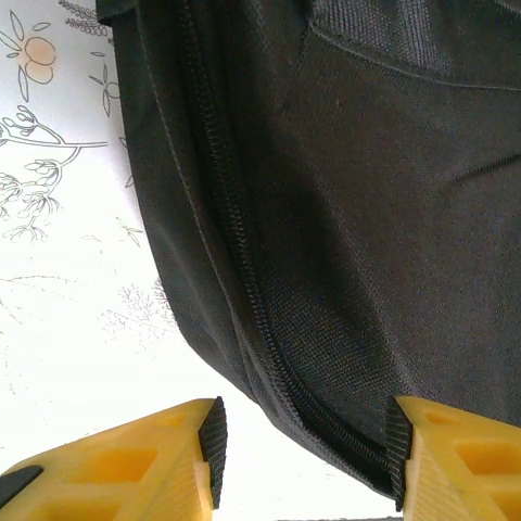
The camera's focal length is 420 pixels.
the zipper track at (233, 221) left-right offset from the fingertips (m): 0.02 left
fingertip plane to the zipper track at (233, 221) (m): 0.04
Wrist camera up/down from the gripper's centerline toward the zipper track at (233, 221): up
